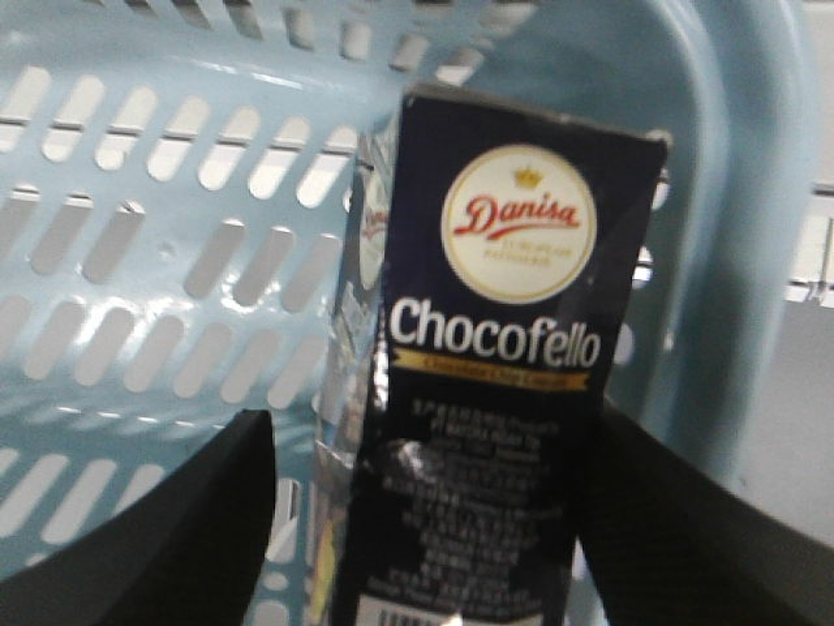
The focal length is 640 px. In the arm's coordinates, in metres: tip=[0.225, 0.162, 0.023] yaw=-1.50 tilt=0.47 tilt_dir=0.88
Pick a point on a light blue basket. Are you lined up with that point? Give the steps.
Light blue basket: at (166, 287)
Going straight down, the gripper lands at: (420, 454)
Offset right in the image ≈ -0.133 m
Offset up in the image ≈ 0.023 m
Image right, in the arm's axes = (cos(yaw), sin(yaw)) = (cos(-1.50), sin(-1.50)) = (0.071, -0.997)
Image up, in the arm's axes = (-sin(yaw), cos(yaw)) = (0.997, 0.071)
Move = offset right × image right + offset up × image up = -0.133 × (0.071, -0.997) + 0.023 × (0.997, 0.071) = (0.013, 0.134) m
New position = tip + move = (0.225, 0.162) + (0.013, 0.134) = (0.238, 0.296) m
Distance to move = √(0.013² + 0.134²) = 0.135 m
Lined up (within 0.02 m)? 0.135 ≥ 0.02, so no
